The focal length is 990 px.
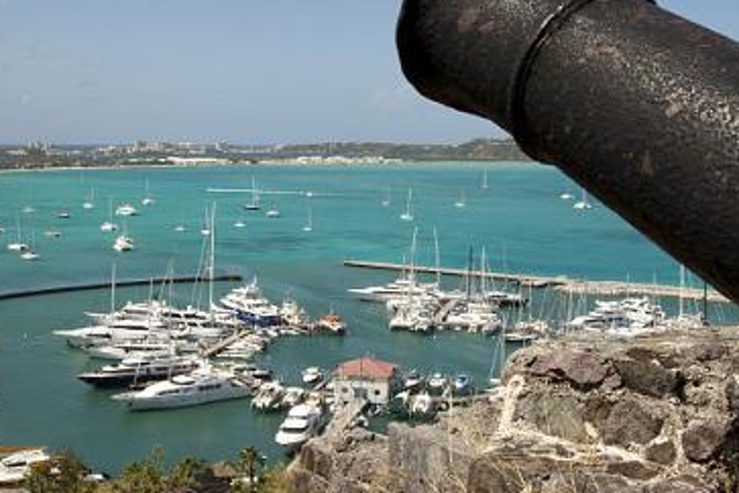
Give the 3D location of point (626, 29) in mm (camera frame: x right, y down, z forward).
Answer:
(468, -396, 1812)

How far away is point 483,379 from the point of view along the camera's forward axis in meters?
41.1

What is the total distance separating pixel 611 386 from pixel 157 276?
2503 inches

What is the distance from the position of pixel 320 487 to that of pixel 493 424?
221cm

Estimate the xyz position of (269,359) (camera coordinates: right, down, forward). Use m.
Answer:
(-4.52, 5.11, 45.09)

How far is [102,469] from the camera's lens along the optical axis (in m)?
27.4

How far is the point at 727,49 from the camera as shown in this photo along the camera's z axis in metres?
1.77

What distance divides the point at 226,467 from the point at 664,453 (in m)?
20.4

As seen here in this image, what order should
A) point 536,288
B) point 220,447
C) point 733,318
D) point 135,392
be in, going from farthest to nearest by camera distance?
point 536,288, point 733,318, point 135,392, point 220,447

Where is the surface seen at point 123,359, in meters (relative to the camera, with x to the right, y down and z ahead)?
(-10.13, 4.64, 40.91)

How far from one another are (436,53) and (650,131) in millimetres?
519

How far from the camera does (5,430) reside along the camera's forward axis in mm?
30712

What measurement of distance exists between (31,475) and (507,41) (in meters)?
16.5

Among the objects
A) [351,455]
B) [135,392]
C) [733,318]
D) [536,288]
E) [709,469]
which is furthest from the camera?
[536,288]

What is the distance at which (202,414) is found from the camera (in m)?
36.1

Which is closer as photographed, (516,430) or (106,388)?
(516,430)

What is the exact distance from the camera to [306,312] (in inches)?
2143

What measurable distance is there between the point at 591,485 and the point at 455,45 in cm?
301

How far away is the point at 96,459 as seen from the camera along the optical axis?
2859 centimetres

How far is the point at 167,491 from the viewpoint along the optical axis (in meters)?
11.0

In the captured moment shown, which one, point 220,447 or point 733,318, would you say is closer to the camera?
point 220,447

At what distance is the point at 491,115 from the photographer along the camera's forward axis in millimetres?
2039
